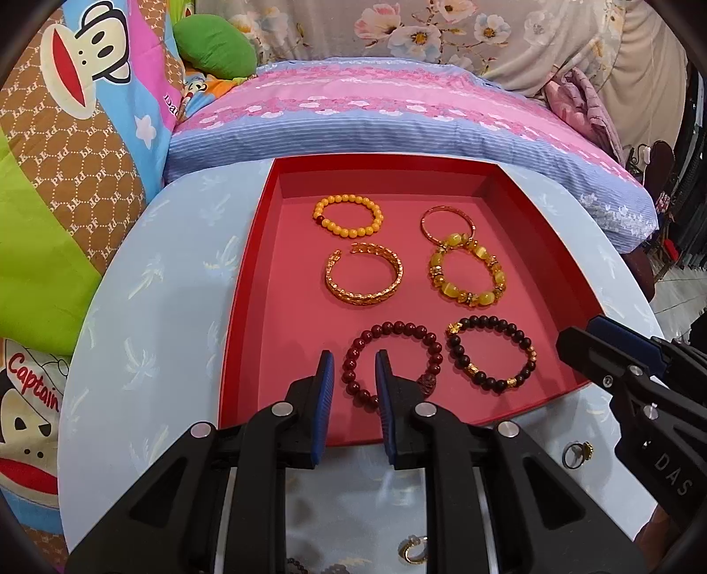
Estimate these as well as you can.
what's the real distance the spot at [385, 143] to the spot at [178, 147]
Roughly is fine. The spot at [385, 143] and the spot at [178, 147] sit about 35 centimeters from each other.
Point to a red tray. [248, 274]
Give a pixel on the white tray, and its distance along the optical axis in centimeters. I can't see the white tray here.
